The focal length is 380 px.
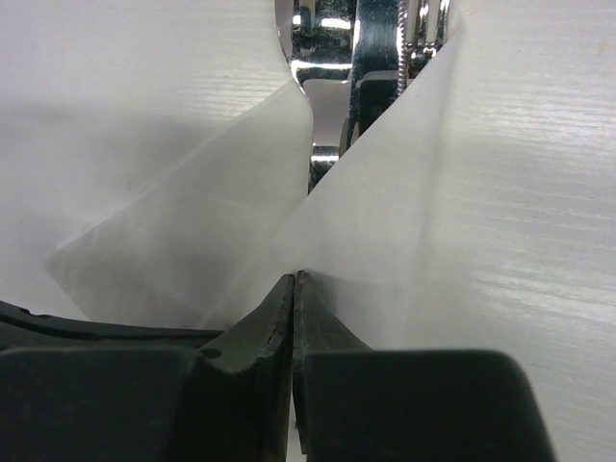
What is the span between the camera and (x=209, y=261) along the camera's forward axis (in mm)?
171

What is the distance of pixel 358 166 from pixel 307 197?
0.024 m

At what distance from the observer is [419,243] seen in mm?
147

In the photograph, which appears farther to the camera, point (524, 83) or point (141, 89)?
point (141, 89)

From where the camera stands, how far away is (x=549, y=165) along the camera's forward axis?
131mm

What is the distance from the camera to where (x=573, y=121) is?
127mm

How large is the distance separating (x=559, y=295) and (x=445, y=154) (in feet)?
0.221

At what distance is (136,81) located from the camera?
0.161 metres

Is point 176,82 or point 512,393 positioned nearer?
point 512,393

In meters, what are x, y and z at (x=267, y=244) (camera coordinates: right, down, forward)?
(-0.018, 0.005, 0.162)

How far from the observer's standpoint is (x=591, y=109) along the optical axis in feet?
0.410

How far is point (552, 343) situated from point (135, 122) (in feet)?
0.632

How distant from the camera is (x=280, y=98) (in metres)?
0.148

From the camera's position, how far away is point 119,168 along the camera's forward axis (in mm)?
172

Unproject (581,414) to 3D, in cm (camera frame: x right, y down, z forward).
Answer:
(10.6, 7.0, 14.7)

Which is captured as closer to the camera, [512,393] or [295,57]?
[512,393]

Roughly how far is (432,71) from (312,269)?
0.286ft

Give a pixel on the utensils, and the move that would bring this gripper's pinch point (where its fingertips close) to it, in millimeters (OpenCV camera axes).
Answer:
[332,58], offset (13, -83, -12)
